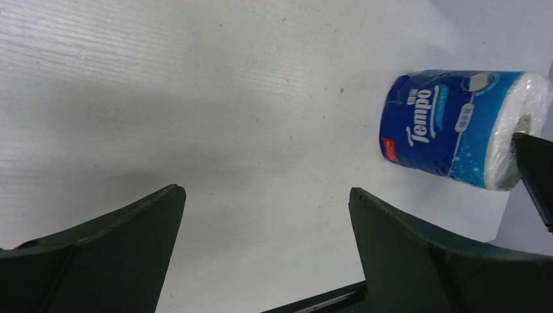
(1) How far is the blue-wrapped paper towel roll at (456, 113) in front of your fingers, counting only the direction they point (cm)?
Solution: Looking down the gripper's axis, the fingertips are behind the blue-wrapped paper towel roll at (456, 113) by 10.1 cm.
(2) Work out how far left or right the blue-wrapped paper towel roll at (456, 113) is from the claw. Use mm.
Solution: Relative to the jaws, the side-to-side position of the blue-wrapped paper towel roll at (456, 113) is 158 mm right.
